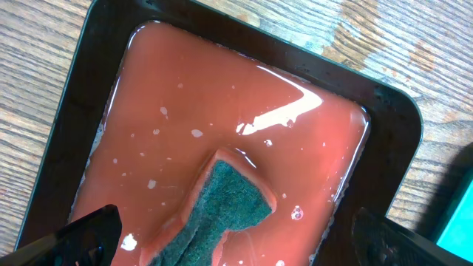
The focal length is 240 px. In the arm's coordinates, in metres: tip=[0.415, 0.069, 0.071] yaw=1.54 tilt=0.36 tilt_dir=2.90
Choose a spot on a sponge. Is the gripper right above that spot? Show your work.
Sponge: at (230, 200)
Spot straight below the gripper: (229, 184)
Offset right in the picture ≈ 0.001 m
Offset up in the picture ≈ -0.010 m
Picture right, in the arm's axes = (cos(yaw), sin(yaw)) = (cos(1.54), sin(1.54)) = (0.031, 1.000)
Picture up, in the arm's axes = (-sin(yaw), cos(yaw)) = (-1.000, 0.031)
Move = offset right × picture right + offset up × picture up = 0.001 × (0.031, 1.000) + (-0.010) × (-1.000, 0.031) = (0.010, 0.001) m
New position = tip + move = (0.415, 0.069) + (0.010, 0.001) = (0.425, 0.070) m
Length of the move = √(0.010² + 0.001²) = 0.010 m
Lined up (within 0.02 m)? 0.010 < 0.02, so yes
